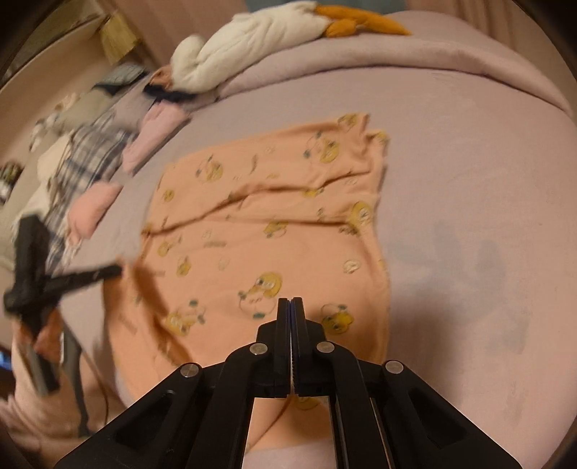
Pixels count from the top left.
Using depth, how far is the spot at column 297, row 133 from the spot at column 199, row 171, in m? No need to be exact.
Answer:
Straight line: 0.15 meters.
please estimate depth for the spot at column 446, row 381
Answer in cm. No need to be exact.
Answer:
I'd estimate 10 centimeters.
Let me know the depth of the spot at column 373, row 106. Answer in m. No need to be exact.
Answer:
Close to 0.28 meters.
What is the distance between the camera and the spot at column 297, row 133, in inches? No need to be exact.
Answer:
Depth: 10 inches.
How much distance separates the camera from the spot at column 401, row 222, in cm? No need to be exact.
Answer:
Its depth is about 17 centimeters.
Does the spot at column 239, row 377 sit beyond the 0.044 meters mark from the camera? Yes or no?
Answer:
Yes
